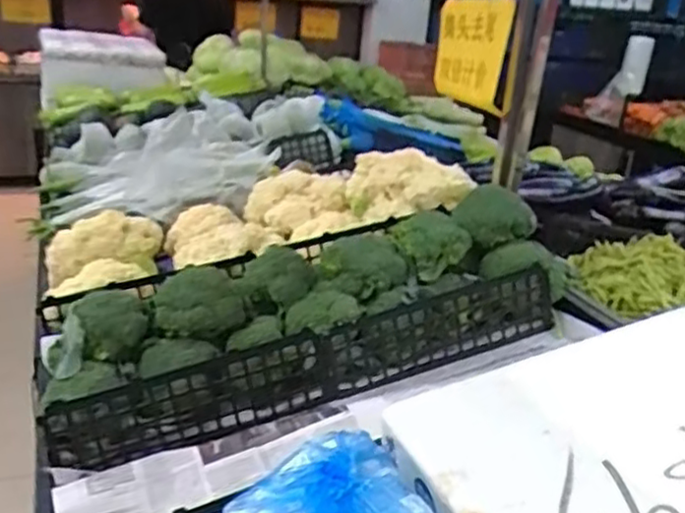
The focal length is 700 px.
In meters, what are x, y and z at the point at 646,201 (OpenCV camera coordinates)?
(0.728, -0.131, 1.681)

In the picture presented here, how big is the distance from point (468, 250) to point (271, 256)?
1.078 feet

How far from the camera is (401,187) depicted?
1366 mm

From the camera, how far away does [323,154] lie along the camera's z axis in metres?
2.033

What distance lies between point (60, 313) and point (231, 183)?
0.559 m

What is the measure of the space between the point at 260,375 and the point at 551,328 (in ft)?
1.559

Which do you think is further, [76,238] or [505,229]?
[76,238]

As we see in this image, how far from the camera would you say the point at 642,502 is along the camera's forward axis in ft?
1.788

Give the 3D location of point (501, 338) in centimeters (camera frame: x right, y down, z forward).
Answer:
(24.9, 12.9, 109.8)

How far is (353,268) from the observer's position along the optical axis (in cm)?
105.8

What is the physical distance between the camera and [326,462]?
0.518m

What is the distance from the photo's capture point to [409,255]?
108.8 cm

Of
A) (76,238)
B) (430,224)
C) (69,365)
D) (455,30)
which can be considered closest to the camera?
(69,365)

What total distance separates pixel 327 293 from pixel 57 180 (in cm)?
102.9

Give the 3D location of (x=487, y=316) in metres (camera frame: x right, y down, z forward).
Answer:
(0.223, 0.093, 1.080)

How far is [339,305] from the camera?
3.294ft

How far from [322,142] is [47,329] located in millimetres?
1050

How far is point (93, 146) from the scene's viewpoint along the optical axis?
1.778 meters

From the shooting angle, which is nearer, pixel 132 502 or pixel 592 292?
pixel 132 502

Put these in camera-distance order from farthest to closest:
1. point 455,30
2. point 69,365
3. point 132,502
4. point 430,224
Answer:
point 455,30
point 430,224
point 69,365
point 132,502

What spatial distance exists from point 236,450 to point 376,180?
2.284 ft

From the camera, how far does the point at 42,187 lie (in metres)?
1.804

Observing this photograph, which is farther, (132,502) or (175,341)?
(175,341)
